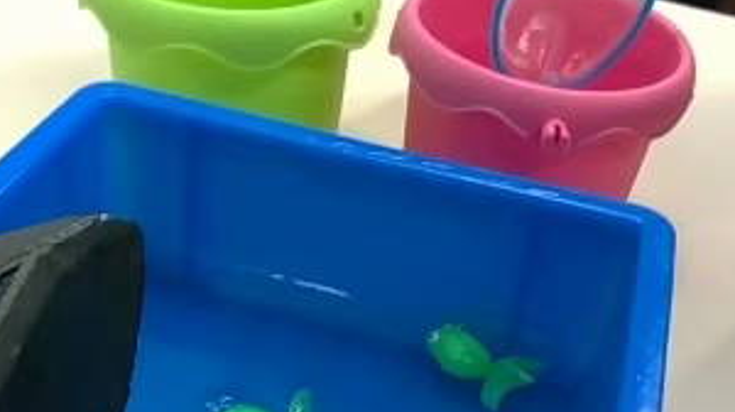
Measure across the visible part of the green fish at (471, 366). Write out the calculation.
Actual span ≈ 3.2 cm
Edge pixels: (427, 346), (516, 386)
Span in the image = √((516 - 427)² + (386 - 346)²) = 98 px
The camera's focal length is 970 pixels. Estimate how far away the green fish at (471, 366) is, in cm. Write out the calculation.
Distance from the camera = focal length · actual span / span in the image = 970 · 3.2 / 98 = 31.7 cm
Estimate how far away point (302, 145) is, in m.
0.306
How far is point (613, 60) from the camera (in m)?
0.368
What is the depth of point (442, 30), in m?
0.376
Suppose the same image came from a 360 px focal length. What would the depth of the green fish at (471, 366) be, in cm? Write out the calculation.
Distance from the camera = focal length · actual span / span in the image = 360 · 3.2 / 98 = 11.8 cm
